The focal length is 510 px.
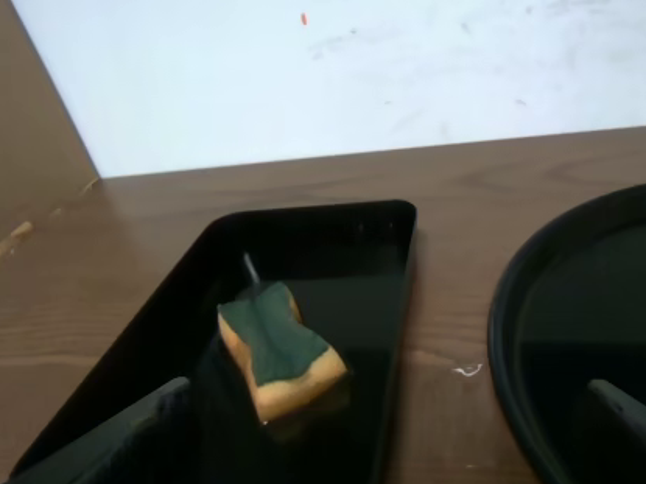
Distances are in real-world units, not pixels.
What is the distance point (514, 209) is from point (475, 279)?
107 millimetres

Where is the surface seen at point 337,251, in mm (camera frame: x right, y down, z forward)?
(14, 8, 454)

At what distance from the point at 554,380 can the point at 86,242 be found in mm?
512

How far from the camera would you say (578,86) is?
517mm

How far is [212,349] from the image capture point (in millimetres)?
384

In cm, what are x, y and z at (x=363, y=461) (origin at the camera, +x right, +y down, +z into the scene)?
(2.3, 11.8, 27.4)

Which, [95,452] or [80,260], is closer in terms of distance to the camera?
[95,452]

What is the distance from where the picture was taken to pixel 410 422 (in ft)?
0.945

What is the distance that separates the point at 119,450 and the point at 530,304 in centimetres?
31.7

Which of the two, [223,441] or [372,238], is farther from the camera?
[372,238]

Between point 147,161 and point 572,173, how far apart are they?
547 millimetres

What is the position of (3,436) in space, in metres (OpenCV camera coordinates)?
(-0.209, 0.128, 0.366)

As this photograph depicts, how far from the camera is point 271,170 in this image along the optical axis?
65.2 cm

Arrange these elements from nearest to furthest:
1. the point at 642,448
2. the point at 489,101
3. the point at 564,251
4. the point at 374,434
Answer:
the point at 642,448, the point at 374,434, the point at 564,251, the point at 489,101

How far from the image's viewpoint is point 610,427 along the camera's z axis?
0.075 meters

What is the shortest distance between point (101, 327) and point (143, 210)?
0.218 metres

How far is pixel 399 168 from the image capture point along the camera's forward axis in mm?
573

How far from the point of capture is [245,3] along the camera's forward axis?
1.851ft

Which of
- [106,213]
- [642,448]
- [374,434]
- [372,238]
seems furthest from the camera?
[106,213]

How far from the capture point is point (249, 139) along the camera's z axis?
662 millimetres

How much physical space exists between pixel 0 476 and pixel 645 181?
539 mm

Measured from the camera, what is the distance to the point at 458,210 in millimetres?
466
